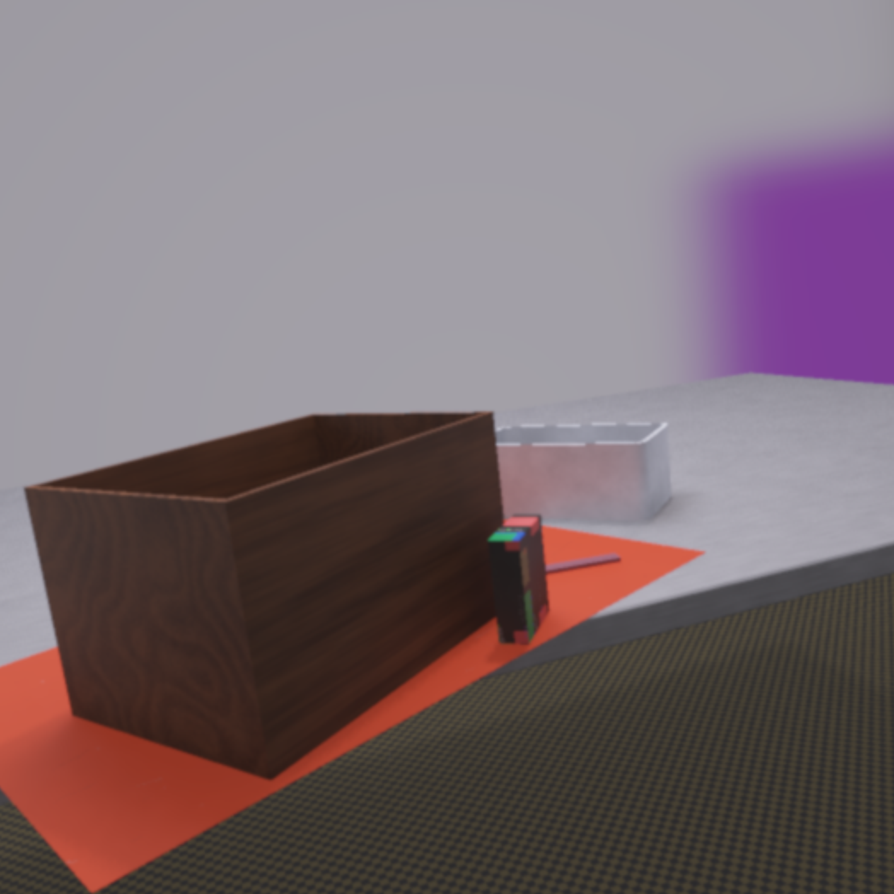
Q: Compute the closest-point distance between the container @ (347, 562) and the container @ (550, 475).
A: Around 23 cm
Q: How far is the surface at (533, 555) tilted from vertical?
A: Around 0 degrees
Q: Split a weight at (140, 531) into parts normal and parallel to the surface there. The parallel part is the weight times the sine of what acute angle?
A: Around 90 degrees
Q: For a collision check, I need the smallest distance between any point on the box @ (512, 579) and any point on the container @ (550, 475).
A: Around 25 cm
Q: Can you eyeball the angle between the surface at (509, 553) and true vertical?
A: Around 0 degrees
